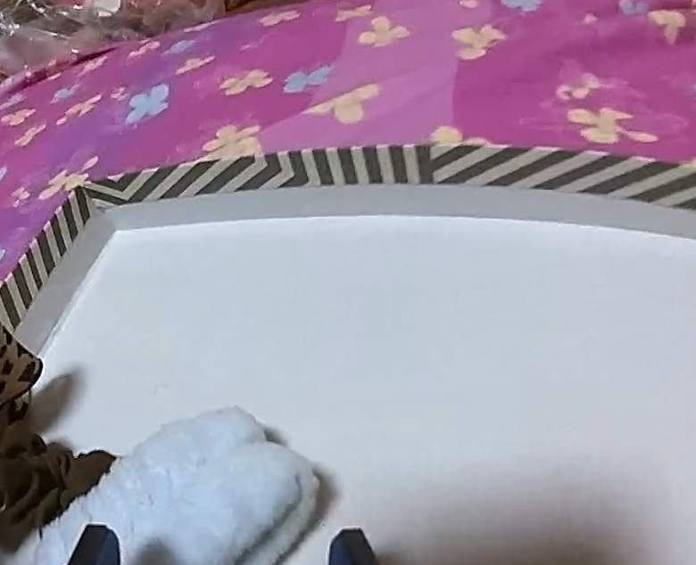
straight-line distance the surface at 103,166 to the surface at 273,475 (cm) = 31.4
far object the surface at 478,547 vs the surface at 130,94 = surface at 130,94
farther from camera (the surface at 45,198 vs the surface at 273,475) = surface at 45,198
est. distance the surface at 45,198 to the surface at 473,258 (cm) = 31.1
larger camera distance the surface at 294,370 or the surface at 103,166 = surface at 103,166
